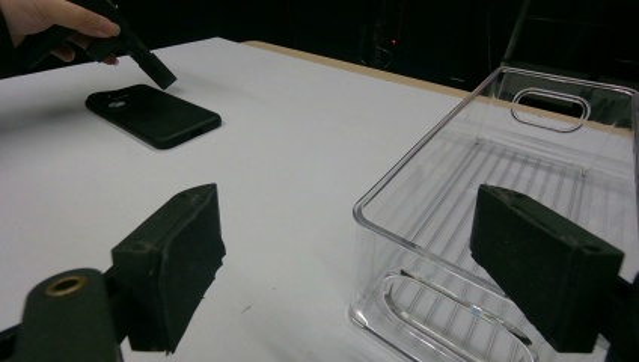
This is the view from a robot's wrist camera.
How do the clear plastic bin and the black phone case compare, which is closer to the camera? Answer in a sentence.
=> From the camera's viewpoint, the closer of the clear plastic bin and the black phone case is the clear plastic bin.
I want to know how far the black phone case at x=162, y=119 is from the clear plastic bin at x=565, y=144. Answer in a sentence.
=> In the real scene, the black phone case at x=162, y=119 and the clear plastic bin at x=565, y=144 are separated by 38.8 cm, point to point.
